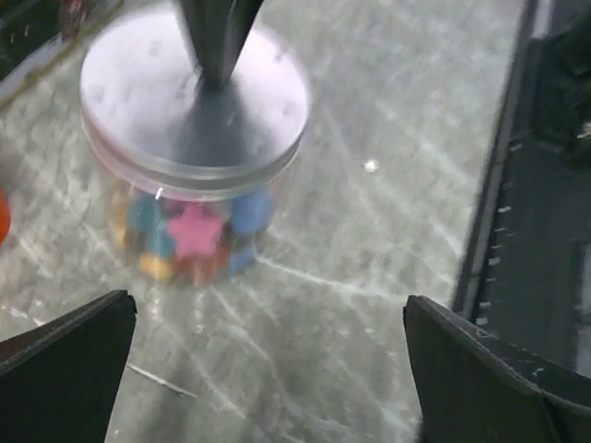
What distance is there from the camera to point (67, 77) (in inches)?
11.53

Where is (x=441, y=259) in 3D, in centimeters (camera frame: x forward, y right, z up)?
(28.9, 8.7, -2.3)

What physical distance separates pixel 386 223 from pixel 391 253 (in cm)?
2.0

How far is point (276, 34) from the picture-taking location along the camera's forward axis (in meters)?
0.352

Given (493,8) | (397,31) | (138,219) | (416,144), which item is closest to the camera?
(138,219)

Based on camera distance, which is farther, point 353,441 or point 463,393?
point 353,441

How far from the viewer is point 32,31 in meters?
0.268

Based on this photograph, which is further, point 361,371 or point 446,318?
point 361,371

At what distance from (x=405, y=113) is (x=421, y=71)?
4.8cm

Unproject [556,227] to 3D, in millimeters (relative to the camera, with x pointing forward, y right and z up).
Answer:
(317, 170, -4)

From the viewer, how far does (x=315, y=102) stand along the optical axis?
0.328 m

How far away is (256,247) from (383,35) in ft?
0.711

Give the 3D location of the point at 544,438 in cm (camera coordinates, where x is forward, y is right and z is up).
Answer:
(6.9, 3.6, -3.1)

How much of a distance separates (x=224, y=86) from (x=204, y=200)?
4.5 centimetres

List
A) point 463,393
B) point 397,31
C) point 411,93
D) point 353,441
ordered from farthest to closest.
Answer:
1. point 397,31
2. point 411,93
3. point 353,441
4. point 463,393

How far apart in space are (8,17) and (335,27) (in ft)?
0.717

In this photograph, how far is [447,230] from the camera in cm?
30.1

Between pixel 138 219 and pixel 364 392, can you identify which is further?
pixel 364 392

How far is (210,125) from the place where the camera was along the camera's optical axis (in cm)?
17.5

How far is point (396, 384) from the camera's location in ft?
0.805

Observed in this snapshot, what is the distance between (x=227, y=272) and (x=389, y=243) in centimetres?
9.9

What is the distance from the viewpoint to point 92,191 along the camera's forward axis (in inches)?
10.21

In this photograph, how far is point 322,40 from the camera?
0.360m
